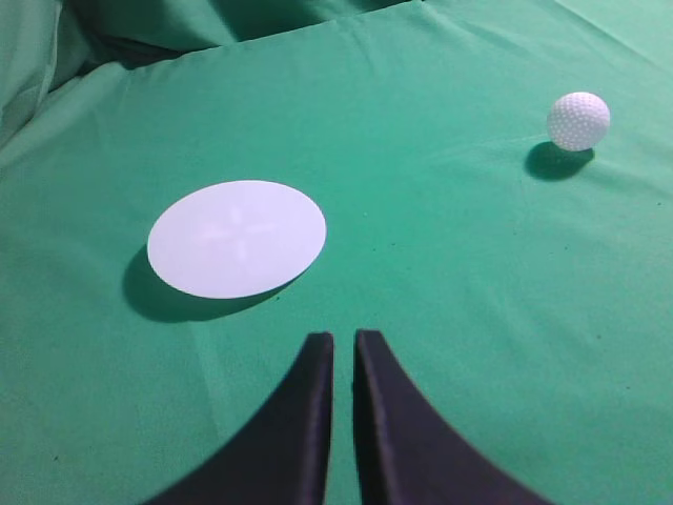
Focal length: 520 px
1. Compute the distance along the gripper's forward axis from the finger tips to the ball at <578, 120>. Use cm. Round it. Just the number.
25
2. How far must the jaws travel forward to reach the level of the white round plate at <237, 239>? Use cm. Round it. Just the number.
22
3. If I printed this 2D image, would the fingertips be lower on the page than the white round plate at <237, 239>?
yes
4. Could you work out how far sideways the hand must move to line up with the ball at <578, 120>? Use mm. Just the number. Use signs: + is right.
157
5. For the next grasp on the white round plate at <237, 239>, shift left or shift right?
left
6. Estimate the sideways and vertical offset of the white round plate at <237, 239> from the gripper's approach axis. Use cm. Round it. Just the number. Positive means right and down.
(-7, 6)
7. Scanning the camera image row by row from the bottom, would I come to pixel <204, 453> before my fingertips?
yes
